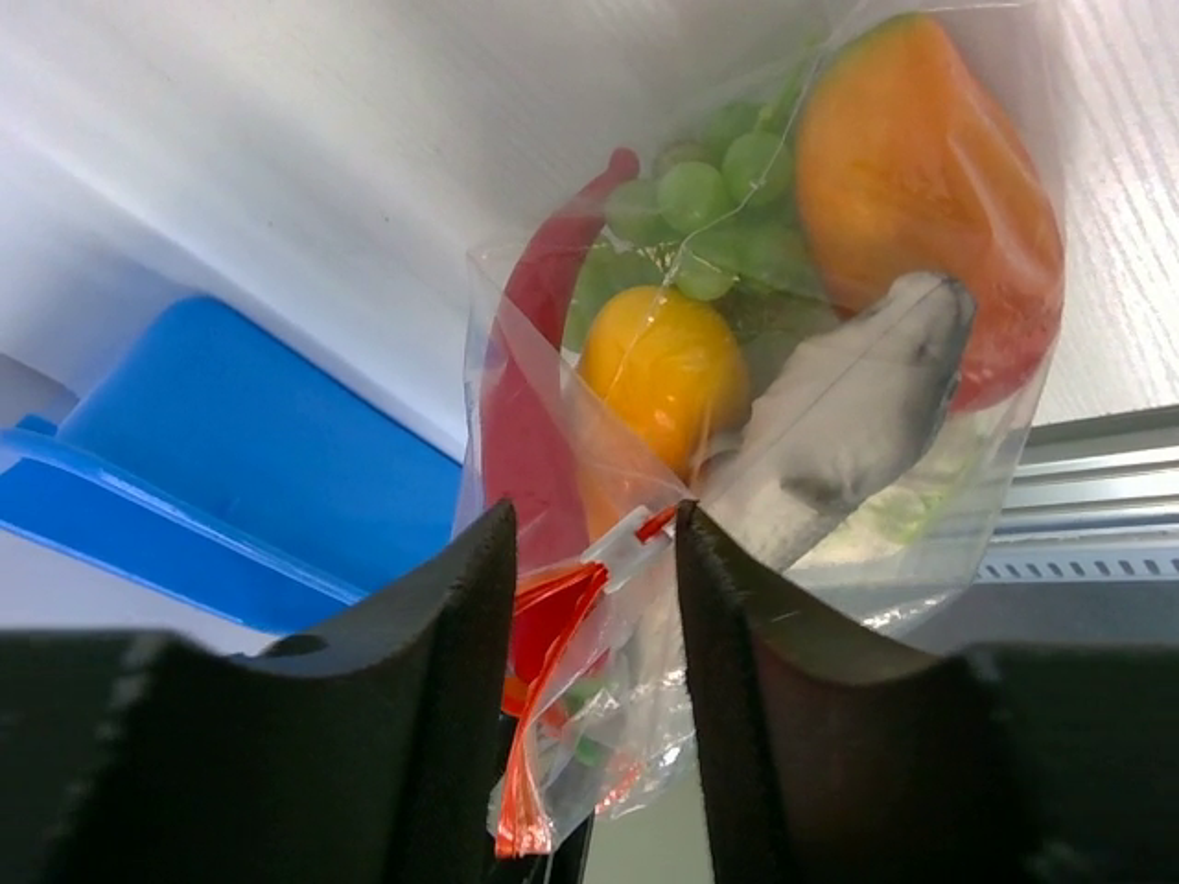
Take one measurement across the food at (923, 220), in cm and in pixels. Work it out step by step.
Real span ~ 5.1 cm
Edges: (822, 272), (1033, 166)
Span in the image = sqrt((1033 - 822)**2 + (272 - 166)**2) = 236 px
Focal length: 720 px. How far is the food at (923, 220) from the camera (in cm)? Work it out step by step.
Depth = focal length * real span / span in the image = 720 * 5.1 / 236 = 15.6 cm
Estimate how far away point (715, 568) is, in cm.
11.0
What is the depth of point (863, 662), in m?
0.07
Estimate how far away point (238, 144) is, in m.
0.29
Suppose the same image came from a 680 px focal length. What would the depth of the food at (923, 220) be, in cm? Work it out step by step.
Depth = focal length * real span / span in the image = 680 * 5.1 / 236 = 14.7 cm
